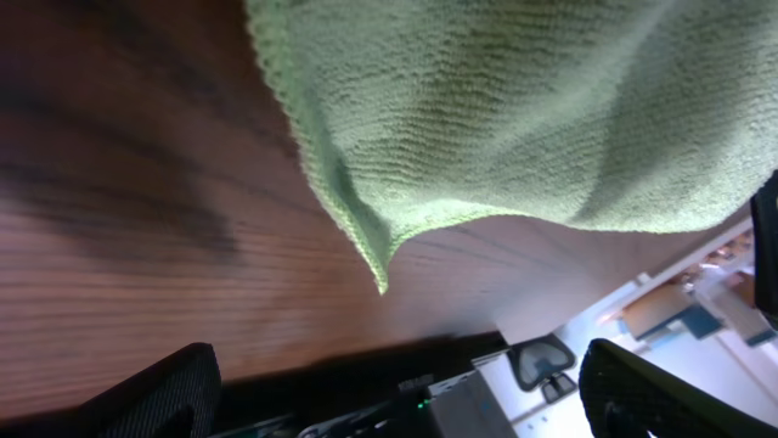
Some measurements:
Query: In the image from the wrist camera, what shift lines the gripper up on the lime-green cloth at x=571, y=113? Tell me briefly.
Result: 0.039 metres right and 0.056 metres up, roughly.
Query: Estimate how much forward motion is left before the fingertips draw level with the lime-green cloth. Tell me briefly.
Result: 0.014 metres along the approach axis.
